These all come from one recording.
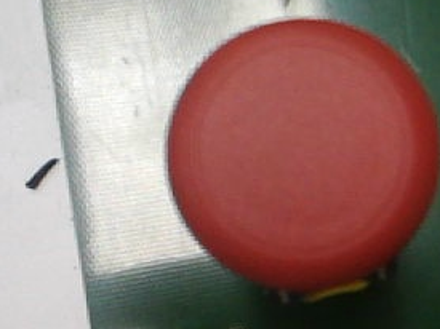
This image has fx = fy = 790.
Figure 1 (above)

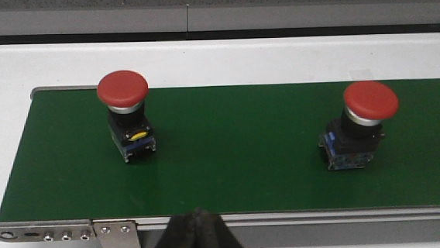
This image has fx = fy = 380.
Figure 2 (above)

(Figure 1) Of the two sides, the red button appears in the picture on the right.
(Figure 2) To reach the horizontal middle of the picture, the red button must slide right.
